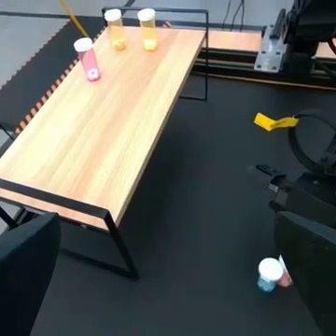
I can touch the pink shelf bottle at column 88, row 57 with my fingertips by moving ten centimetres left, six centimetres up and thirty-nine centimetres forward.
